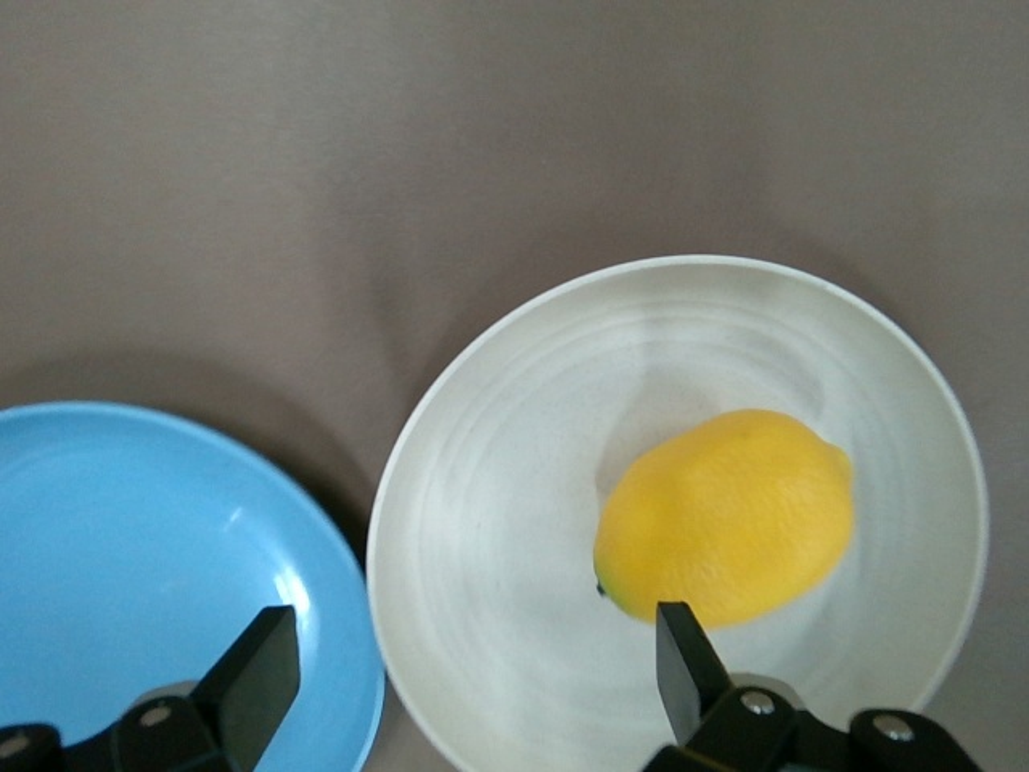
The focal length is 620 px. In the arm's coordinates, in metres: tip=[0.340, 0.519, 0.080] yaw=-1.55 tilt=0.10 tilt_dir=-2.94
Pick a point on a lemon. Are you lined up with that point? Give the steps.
Lemon: at (727, 521)
Where the gripper would land: (484, 506)
Error right in the picture ≈ 0.072 m
Error up in the picture ≈ 0.016 m (as if seen from straight overhead; perspective puts the point's pixel below the landing spot)
Picture right, in the arm's axes = (cos(yaw), sin(yaw)) = (cos(-1.55), sin(-1.55)) = (0.021, -1.000)
Picture up, in the arm's axes = (-sin(yaw), cos(yaw)) = (1.000, 0.021)
Move = error right · picture right + error up · picture up = 0.072 · (0.021, -1.000) + 0.016 · (1.000, 0.021) = (0.018, -0.072) m
Goal = tip + move = (0.340, 0.519) + (0.018, -0.072) = (0.358, 0.447) m
Length of the move = √(0.018² + (-0.072)²) = 0.074 m
Lined up (within 0.02 m)? 0.074 ≥ 0.02, so no
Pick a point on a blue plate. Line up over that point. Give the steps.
Blue plate: at (151, 531)
Where the gripper would land: (484, 506)
Error right in the picture ≈ -0.126 m
Error up in the picture ≈ -0.007 m
Picture right, in the arm's axes = (cos(yaw), sin(yaw)) = (cos(-1.55), sin(-1.55)) = (0.021, -1.000)
Picture up, in the arm's axes = (-sin(yaw), cos(yaw)) = (1.000, 0.021)
Move = error right · picture right + error up · picture up = -0.126 · (0.021, -1.000) + (-0.007) · (1.000, 0.021) = (-0.010, 0.126) m
Goal = tip + move = (0.340, 0.519) + (-0.010, 0.126) = (0.330, 0.645) m
Length of the move = √((-0.010)² + 0.126²) = 0.126 m
Already lined up (within 0.02 m)? 0.126 ≥ 0.02, so no
